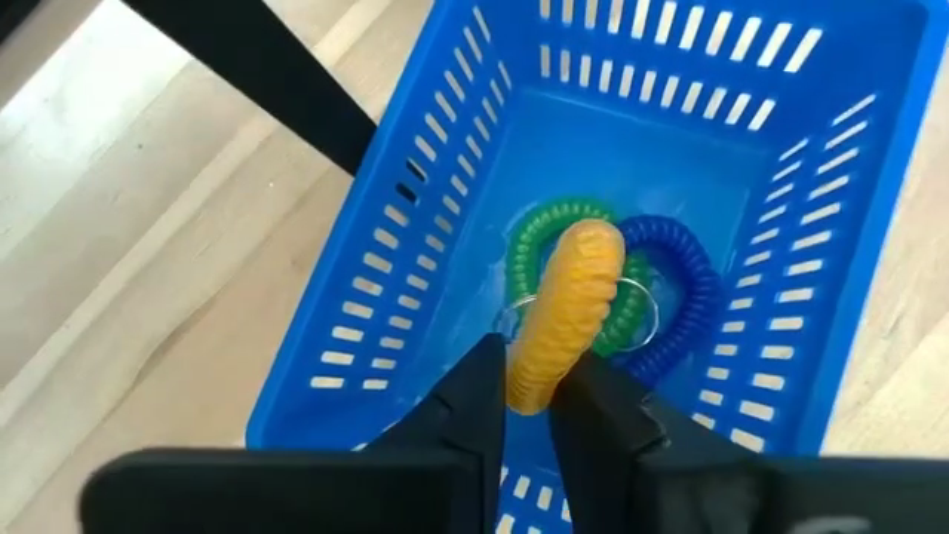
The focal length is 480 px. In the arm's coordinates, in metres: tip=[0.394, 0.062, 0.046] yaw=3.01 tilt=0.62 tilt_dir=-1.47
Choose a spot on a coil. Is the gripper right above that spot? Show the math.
Coil: at (537, 371)
Spot straight below the gripper: (523, 355)
Gap right in the picture ≈ 0.005 m
Gap up in the picture ≈ -0.004 m
Picture right, in the arm's axes = (cos(yaw), sin(yaw)) = (cos(3.01), sin(3.01)) = (-0.991, 0.131)
Picture up, in the arm's axes = (-sin(yaw), cos(yaw)) = (-0.131, -0.991)
Move = gap right × picture right + gap up × picture up = 0.005 × (-0.991, 0.131) + (-0.004) × (-0.131, -0.991) = (-0.004, 0.005) m
Target = tip + move = (0.394, 0.062) + (-0.004, 0.005) = (0.390, 0.067) m
Distance to move = √((-0.004)² + 0.005²) = 0.006 m
Lined up (within 0.02 m)? 0.006 < 0.02, so yes
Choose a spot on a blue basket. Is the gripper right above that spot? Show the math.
Blue basket: at (445, 223)
Spot straight below the gripper: (523, 355)
Gap right in the picture ≈ -0.027 m
Gap up in the picture ≈ 0.047 m
Picture right, in the arm's axes = (cos(yaw), sin(yaw)) = (cos(3.01), sin(3.01)) = (-0.991, 0.131)
Picture up, in the arm's axes = (-sin(yaw), cos(yaw)) = (-0.131, -0.991)
Move = gap right × picture right + gap up × picture up = -0.027 × (-0.991, 0.131) + 0.047 × (-0.131, -0.991) = (0.021, -0.050) m
Target = tip + move = (0.394, 0.062) + (0.021, -0.050) = (0.415, 0.012) m
Distance to move = √(0.021² + (-0.050)²) = 0.054 m
Lined up (within 0.02 m)? 0.054 ≥ 0.02, so no
